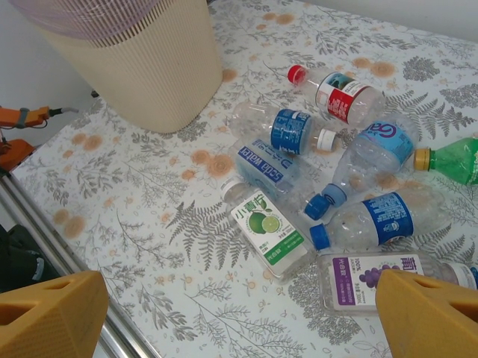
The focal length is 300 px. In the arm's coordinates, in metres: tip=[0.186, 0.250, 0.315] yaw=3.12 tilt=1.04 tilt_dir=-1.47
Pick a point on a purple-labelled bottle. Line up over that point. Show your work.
Purple-labelled bottle: at (366, 273)
Going straight down, the gripper lands at: (296, 341)
Gap right in the picture ≈ 0.087 m
Gap up in the picture ≈ 0.063 m
Picture right, in the arm's axes = (cos(yaw), sin(yaw)) = (cos(3.12), sin(3.12)) = (-1.000, 0.022)
Picture up, in the arm's axes = (-sin(yaw), cos(yaw)) = (-0.022, -1.000)
Move = gap right × picture right + gap up × picture up = 0.087 × (-1.000, 0.022) + 0.063 × (-0.022, -1.000) = (-0.088, -0.061) m
Target = tip + move = (0.186, 0.250) + (-0.088, -0.061) = (0.098, 0.189) m
Distance to move = √((-0.088)² + (-0.061)²) = 0.107 m
Lined up already (within 0.02 m)? 0.107 ≥ 0.02, so no
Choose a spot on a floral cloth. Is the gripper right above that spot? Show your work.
Floral cloth: at (149, 224)
Going straight down, the gripper lands at: (296, 341)
Gap right in the picture ≈ -0.211 m
Gap up in the picture ≈ 0.167 m
Picture right, in the arm's axes = (cos(yaw), sin(yaw)) = (cos(3.12), sin(3.12)) = (-1.000, 0.022)
Picture up, in the arm's axes = (-sin(yaw), cos(yaw)) = (-0.022, -1.000)
Move = gap right × picture right + gap up × picture up = -0.211 × (-1.000, 0.022) + 0.167 × (-0.022, -1.000) = (0.207, -0.172) m
Target = tip + move = (0.186, 0.250) + (0.207, -0.172) = (0.393, 0.078) m
Distance to move = √(0.207² + (-0.172)²) = 0.269 m
Lined up (within 0.02 m)? 0.269 ≥ 0.02, so no
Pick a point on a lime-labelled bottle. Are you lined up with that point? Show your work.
Lime-labelled bottle: at (269, 227)
Going straight down, the gripper lands at: (296, 341)
Gap right in the picture ≈ -0.019 m
Gap up in the picture ≈ 0.127 m
Picture right, in the arm's axes = (cos(yaw), sin(yaw)) = (cos(3.12), sin(3.12)) = (-1.000, 0.022)
Picture up, in the arm's axes = (-sin(yaw), cos(yaw)) = (-0.022, -1.000)
Move = gap right × picture right + gap up × picture up = -0.019 × (-1.000, 0.022) + 0.127 × (-0.022, -1.000) = (0.016, -0.127) m
Target = tip + move = (0.186, 0.250) + (0.016, -0.127) = (0.202, 0.123) m
Distance to move = √(0.016² + (-0.127)²) = 0.128 m
Lined up (within 0.02 m)? 0.128 ≥ 0.02, so no
